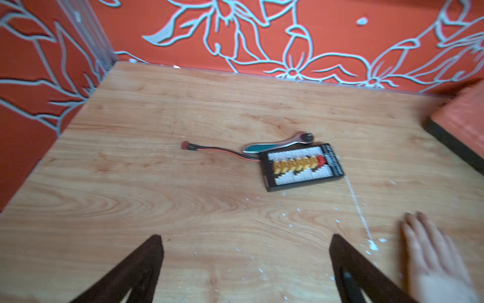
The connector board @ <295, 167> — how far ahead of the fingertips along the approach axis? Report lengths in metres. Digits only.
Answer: 0.185
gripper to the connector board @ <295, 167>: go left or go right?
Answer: right
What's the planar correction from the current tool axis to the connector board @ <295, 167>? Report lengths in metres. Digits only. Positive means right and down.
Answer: (0.087, 0.076)
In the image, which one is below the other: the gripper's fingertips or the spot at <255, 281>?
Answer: the spot at <255, 281>
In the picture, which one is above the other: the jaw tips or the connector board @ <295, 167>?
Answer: the connector board @ <295, 167>
